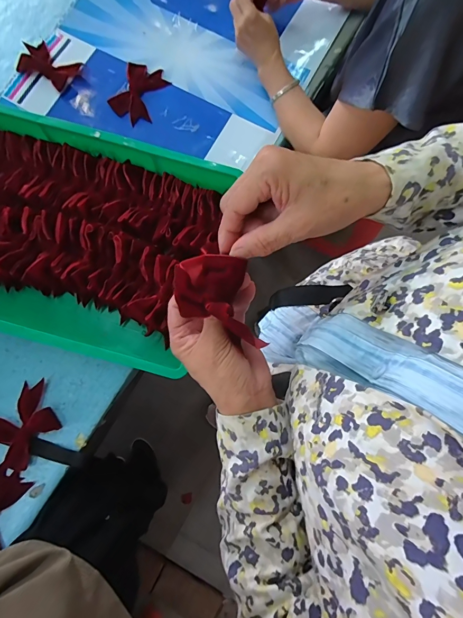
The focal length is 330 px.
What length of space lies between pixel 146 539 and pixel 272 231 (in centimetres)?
130.6

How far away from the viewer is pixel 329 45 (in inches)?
28.92

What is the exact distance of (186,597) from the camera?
1.15 meters

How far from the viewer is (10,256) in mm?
557

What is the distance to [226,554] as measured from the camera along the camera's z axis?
29.2 centimetres

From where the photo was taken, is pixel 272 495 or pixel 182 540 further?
pixel 182 540

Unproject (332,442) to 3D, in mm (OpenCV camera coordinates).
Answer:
(63, 83, 205)

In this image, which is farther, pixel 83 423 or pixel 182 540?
pixel 182 540

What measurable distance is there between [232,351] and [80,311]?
0.41 metres

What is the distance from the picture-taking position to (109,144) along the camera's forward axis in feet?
1.94

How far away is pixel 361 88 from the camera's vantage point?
1.624ft

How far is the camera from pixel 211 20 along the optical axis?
838mm

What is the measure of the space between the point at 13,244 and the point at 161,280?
0.26 meters

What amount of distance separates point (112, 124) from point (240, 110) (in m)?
0.27

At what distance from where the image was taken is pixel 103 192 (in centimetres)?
60.7

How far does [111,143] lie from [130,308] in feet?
0.98

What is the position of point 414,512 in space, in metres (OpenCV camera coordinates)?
(0.088, 0.098, 0.158)

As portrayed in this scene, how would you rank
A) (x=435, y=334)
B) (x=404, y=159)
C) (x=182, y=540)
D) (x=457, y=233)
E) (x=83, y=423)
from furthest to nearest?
(x=182, y=540) → (x=83, y=423) → (x=457, y=233) → (x=404, y=159) → (x=435, y=334)

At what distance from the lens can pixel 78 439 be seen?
1.809 feet

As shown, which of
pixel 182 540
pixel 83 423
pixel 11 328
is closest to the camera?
pixel 11 328

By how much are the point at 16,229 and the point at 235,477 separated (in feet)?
1.93

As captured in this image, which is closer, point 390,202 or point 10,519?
point 390,202

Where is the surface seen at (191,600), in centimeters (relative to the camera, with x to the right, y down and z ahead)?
(-14.1, 101.3, 114.8)
